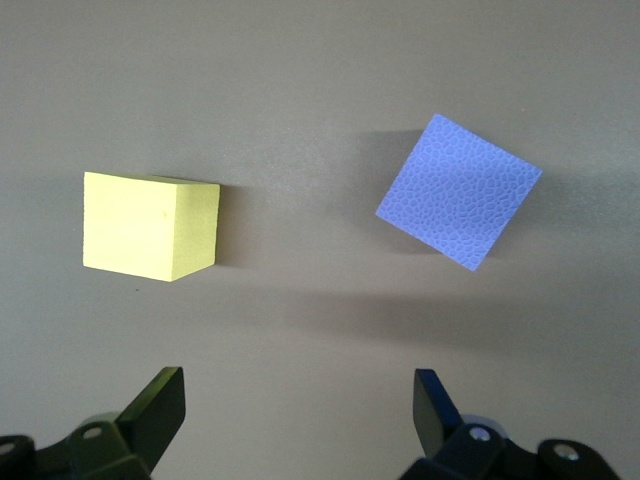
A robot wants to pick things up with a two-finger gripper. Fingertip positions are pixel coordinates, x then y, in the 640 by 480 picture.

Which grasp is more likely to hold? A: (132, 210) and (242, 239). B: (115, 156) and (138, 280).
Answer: B

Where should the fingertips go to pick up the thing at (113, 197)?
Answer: [[156, 286], [159, 155]]

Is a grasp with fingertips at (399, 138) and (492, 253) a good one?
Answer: Yes

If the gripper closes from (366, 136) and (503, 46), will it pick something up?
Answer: No

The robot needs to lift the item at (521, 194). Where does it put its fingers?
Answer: [[386, 157], [510, 228]]

